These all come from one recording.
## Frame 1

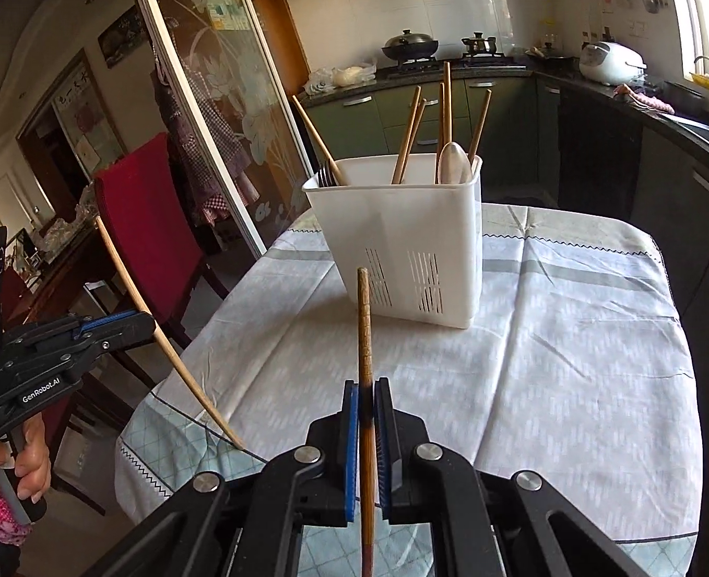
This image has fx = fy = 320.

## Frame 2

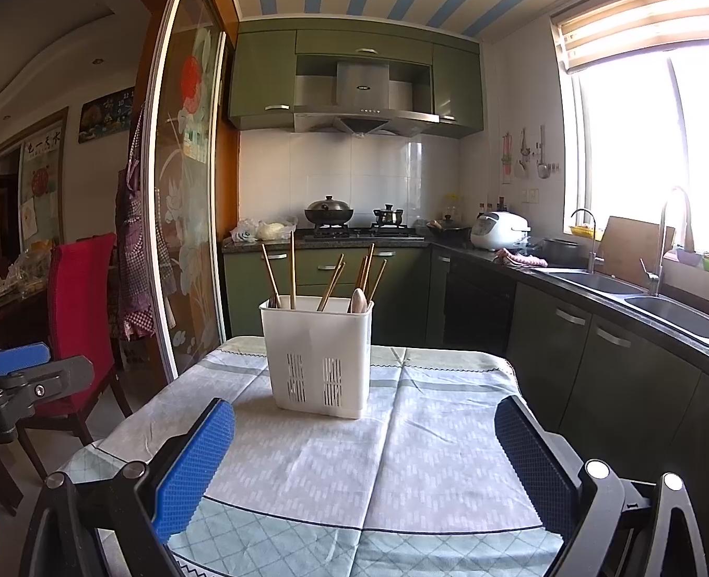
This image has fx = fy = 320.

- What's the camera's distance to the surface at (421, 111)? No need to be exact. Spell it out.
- two hundred six centimetres
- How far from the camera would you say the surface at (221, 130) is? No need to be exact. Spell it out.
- one hundred seventy centimetres
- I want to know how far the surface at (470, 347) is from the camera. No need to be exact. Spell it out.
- one hundred fifty centimetres
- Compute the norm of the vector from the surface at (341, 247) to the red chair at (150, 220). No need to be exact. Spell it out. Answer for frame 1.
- ninety-five centimetres
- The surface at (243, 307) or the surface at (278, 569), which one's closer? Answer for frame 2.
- the surface at (278, 569)
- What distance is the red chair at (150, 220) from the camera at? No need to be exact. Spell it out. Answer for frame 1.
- ninety-two centimetres
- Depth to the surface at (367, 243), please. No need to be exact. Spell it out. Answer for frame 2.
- one hundred eighty-nine centimetres
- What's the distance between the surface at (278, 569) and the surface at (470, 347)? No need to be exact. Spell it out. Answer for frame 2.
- one hundred forty-six centimetres
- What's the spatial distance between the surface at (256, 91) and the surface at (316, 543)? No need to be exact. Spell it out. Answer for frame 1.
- one hundred forty-four centimetres
